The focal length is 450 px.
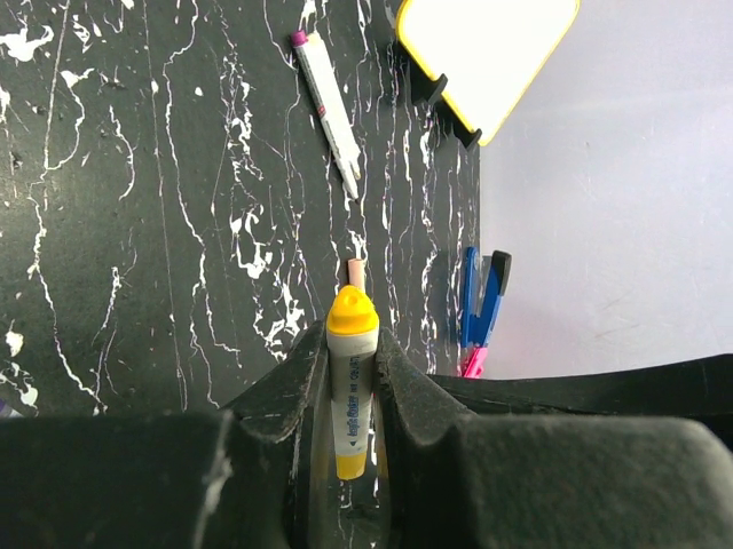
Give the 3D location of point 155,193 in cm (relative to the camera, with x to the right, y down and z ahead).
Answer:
(-9.8, -4.0, 21.5)

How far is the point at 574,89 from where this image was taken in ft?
2.203

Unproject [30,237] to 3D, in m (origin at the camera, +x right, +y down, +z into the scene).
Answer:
(-0.125, -0.015, 0.168)

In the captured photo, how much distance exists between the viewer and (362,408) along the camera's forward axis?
130mm

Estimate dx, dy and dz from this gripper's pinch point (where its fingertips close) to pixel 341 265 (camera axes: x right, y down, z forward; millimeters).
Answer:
(-12, -28, 215)

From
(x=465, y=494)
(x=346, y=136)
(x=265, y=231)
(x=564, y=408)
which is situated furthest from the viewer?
(x=346, y=136)

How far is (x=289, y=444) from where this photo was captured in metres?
0.055

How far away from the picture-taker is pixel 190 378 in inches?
9.34

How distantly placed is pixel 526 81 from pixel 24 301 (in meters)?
0.610

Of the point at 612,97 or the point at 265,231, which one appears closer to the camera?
the point at 265,231

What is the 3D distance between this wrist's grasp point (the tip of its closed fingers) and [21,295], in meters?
0.127

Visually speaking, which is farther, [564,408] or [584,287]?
[584,287]

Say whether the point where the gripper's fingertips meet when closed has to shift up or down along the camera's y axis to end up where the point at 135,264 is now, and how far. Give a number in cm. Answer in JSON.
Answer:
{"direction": "up", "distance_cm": 2.5}

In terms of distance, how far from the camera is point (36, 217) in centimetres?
17.0

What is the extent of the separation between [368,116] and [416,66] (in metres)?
0.106

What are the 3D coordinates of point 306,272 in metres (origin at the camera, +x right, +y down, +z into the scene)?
(-0.037, -0.003, 0.323)

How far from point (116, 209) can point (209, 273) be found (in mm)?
61

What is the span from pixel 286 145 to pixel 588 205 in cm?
55.6

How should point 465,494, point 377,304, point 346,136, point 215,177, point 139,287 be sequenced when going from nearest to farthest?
point 465,494 → point 139,287 → point 215,177 → point 346,136 → point 377,304

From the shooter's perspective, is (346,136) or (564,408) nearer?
(564,408)

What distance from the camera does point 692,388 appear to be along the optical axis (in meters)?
0.150

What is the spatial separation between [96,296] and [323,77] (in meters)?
0.211

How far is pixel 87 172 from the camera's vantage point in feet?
0.611

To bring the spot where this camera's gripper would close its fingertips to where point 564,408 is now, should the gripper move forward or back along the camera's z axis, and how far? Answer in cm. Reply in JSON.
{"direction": "forward", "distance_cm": 1.9}

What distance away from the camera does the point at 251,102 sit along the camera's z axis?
0.268 m

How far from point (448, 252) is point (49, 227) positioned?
1.598 feet

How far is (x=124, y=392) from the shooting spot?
8.05 inches
